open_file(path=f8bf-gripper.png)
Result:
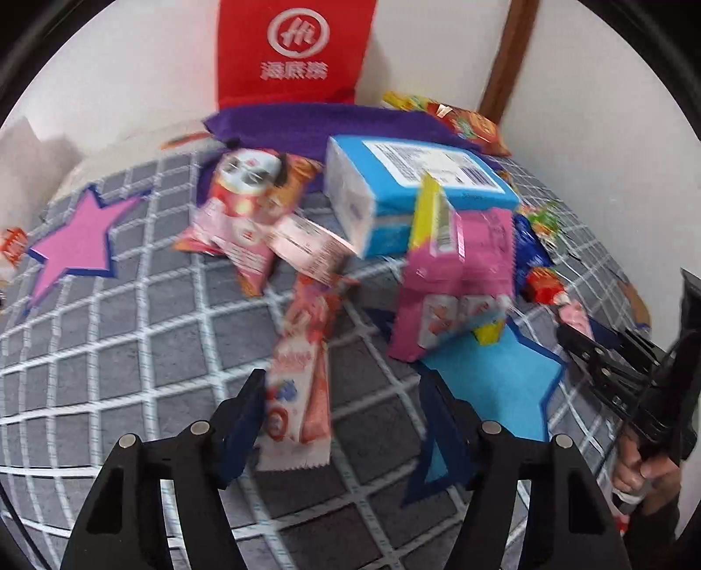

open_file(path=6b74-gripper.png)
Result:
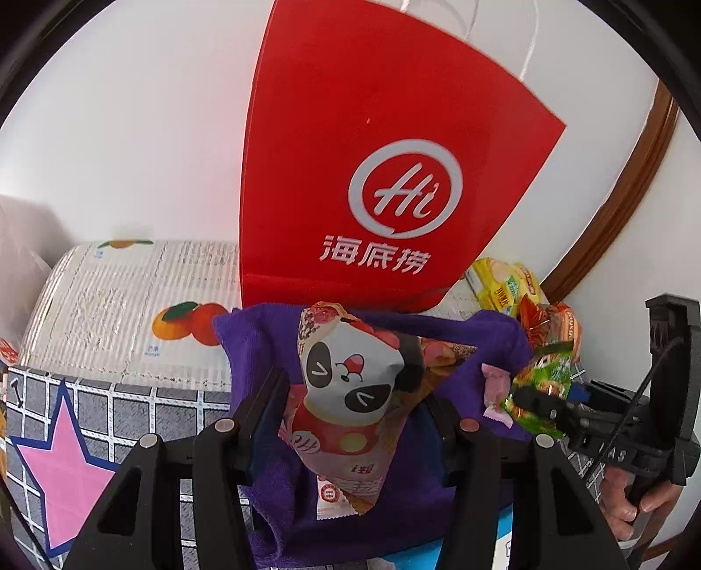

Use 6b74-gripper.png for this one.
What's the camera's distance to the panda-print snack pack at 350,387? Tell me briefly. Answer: The depth is 83 mm.
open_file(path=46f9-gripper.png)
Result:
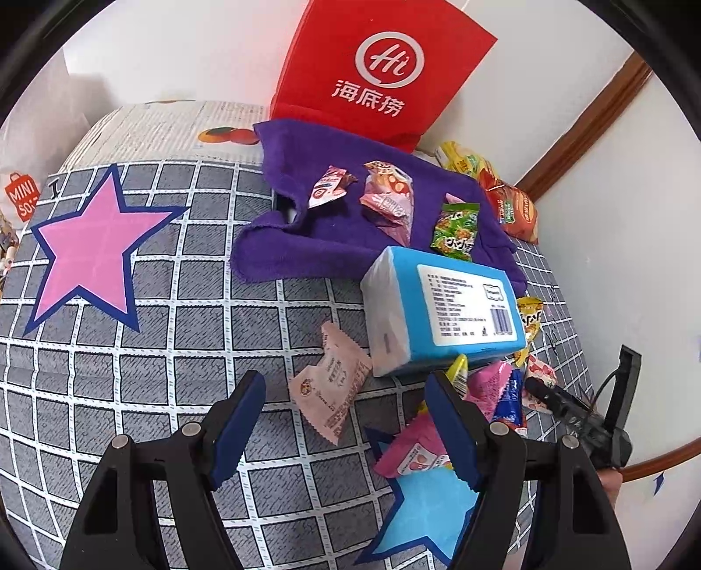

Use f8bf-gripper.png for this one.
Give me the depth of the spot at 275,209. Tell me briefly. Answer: Close to 154 mm.
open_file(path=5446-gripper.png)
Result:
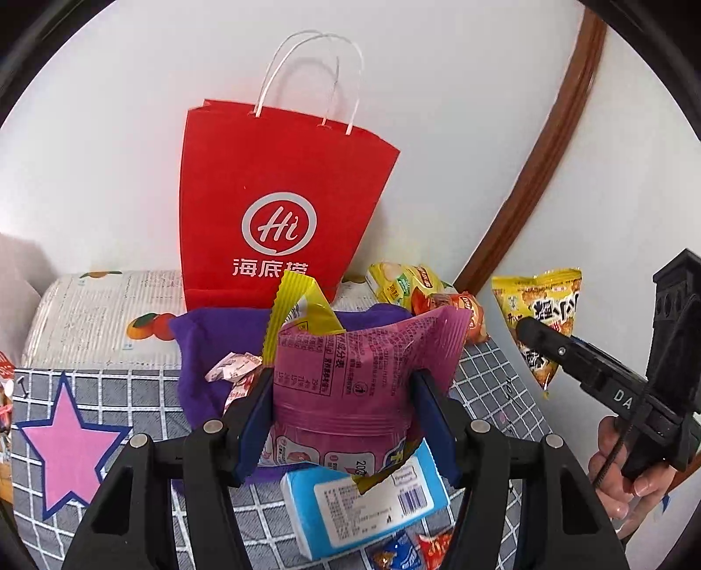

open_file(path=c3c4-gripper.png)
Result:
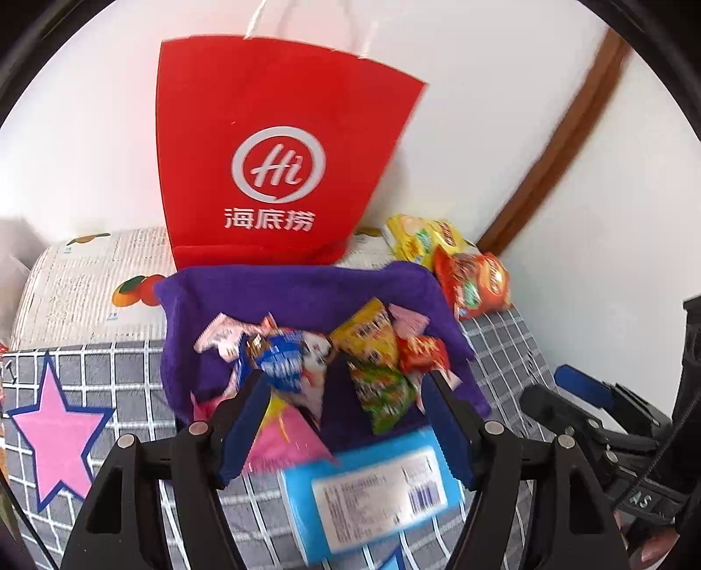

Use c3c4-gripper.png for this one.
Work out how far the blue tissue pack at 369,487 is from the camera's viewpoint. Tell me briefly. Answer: The blue tissue pack at 369,487 sits about 175 mm away.
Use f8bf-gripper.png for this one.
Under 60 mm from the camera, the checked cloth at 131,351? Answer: No
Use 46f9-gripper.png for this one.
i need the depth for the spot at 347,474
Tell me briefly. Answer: 161 mm or so.
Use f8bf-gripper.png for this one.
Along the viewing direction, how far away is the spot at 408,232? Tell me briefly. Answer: Looks like 180 mm.
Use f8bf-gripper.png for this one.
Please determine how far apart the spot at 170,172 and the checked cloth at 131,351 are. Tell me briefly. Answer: Best guess: 210 mm.
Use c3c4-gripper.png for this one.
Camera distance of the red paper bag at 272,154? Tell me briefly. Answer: Somewhere near 200 mm.
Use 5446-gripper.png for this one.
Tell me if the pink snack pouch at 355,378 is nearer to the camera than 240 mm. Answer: Yes
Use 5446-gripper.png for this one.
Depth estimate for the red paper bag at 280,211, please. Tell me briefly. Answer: About 269 mm.
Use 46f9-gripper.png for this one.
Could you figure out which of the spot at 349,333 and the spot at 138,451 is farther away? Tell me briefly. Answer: The spot at 349,333 is deeper.
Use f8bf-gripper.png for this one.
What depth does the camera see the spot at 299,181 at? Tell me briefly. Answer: Maybe 153 mm.
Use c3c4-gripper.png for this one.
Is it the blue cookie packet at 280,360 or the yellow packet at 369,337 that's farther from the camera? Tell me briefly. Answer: That would be the yellow packet.
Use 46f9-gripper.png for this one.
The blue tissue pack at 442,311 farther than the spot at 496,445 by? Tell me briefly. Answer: Just about 124 mm.
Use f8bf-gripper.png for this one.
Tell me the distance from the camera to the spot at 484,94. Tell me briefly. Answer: 516 mm from the camera.
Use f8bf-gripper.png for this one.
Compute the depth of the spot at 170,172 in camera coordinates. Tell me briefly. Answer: 222 mm, roughly.
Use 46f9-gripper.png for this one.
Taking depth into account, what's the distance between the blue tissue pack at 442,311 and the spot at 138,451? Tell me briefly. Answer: I get 192 mm.
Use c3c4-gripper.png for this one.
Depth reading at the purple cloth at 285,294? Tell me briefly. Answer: 308 mm from the camera.
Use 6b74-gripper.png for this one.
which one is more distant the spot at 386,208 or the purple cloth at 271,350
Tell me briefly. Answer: It would be the purple cloth at 271,350.
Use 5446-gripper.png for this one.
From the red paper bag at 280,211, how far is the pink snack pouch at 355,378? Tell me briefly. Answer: I get 224 mm.
